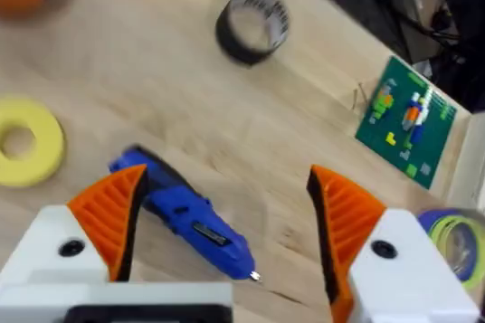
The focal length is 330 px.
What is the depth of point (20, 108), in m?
0.348
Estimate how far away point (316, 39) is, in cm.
49.9
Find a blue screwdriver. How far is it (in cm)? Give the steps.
Position in the image: (184, 209)
Edges: (122, 154), (259, 279)
Size in pixels = sqrt((259 - 122)^2 + (279 - 154)^2) = 185 px
True size: about 23.0 cm
Depth = focal length * true size / size in pixels = 330 * 23.0 / 185 = 41.0 cm
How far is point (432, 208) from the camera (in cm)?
54.1
